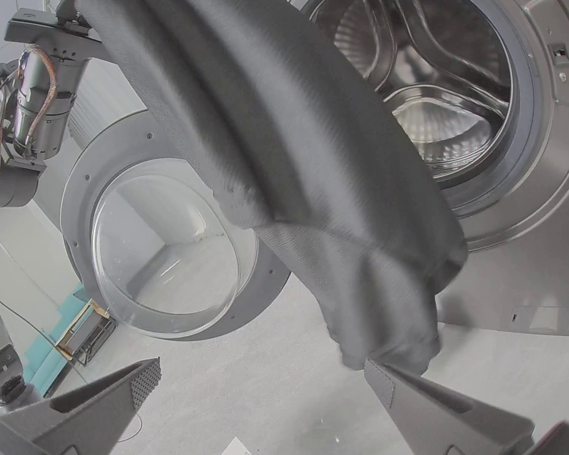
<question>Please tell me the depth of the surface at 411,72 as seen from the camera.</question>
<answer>about 38.1 centimeters</answer>
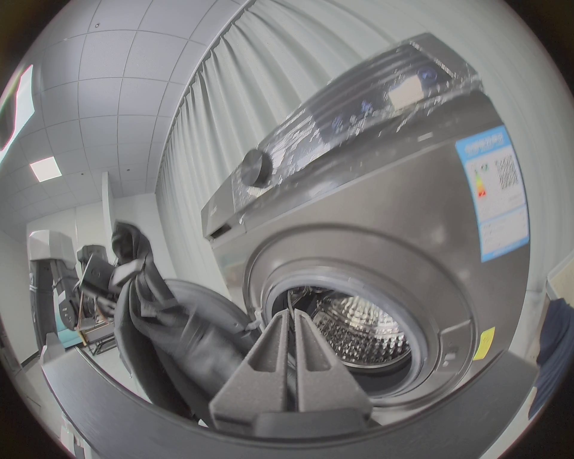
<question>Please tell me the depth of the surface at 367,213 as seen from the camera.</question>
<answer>about 14.9 centimeters</answer>
